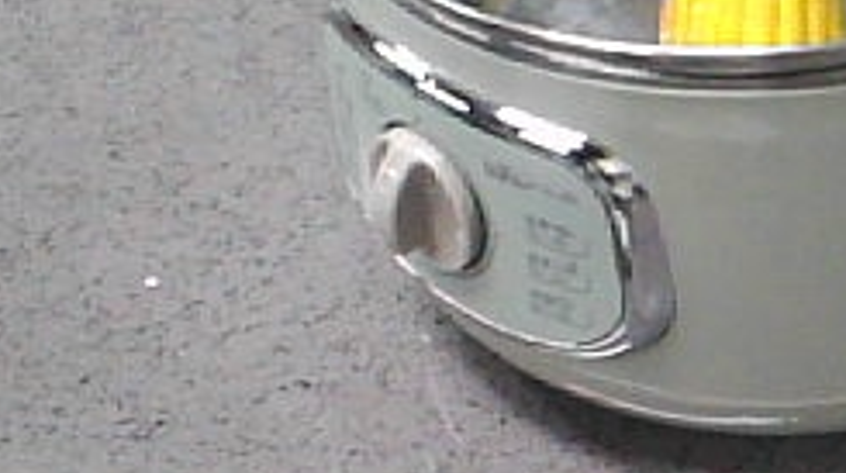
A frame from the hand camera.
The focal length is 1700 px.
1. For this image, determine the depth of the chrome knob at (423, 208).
Approximately 41.5 centimetres.
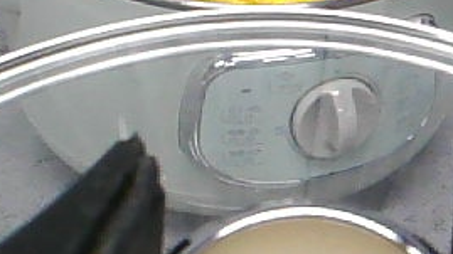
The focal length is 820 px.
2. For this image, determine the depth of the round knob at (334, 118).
Approximately 34.7 centimetres.
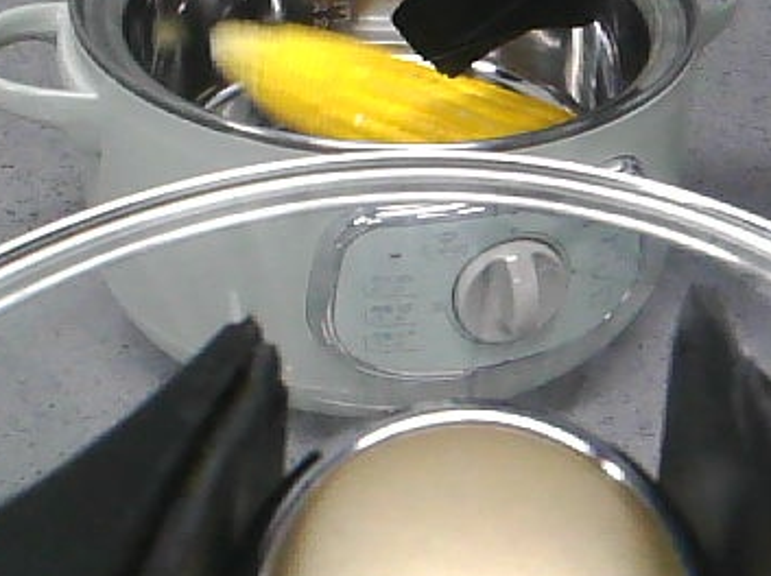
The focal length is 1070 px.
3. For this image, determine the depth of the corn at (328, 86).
Approximately 43.3 centimetres.
